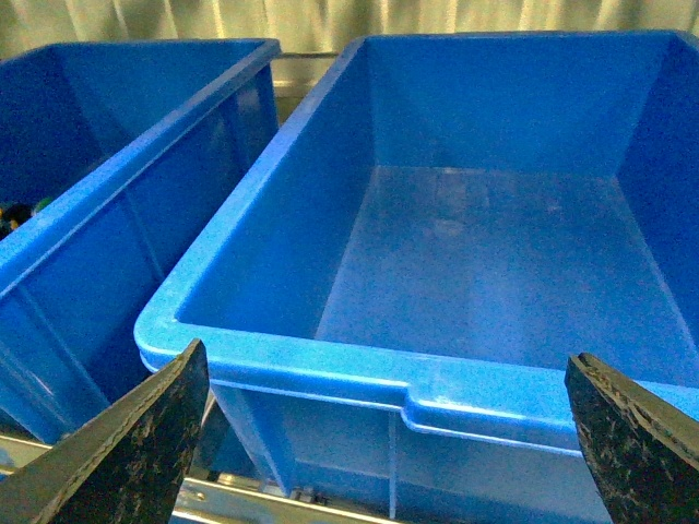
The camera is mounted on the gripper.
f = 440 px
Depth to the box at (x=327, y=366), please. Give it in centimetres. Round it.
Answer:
15
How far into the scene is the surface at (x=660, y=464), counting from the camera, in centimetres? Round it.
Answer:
7
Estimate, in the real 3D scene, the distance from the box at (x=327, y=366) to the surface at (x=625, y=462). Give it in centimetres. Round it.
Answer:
10
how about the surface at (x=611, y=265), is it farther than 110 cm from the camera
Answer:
No.
